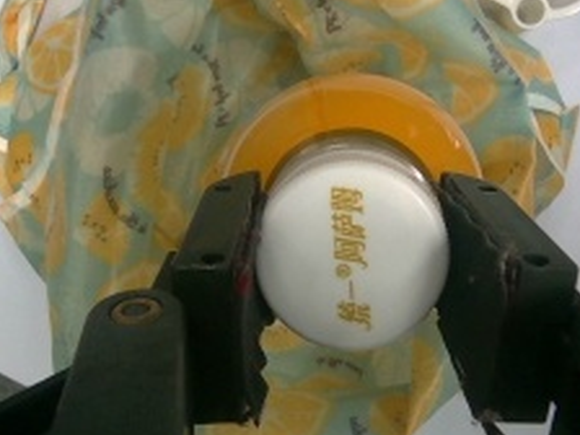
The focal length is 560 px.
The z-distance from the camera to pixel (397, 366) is 0.257 metres.
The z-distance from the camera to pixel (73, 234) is 0.209 metres.
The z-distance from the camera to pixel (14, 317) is 0.340 metres.
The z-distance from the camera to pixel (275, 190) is 0.093 metres.
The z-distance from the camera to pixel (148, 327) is 0.071 metres.
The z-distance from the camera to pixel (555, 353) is 0.076 metres.
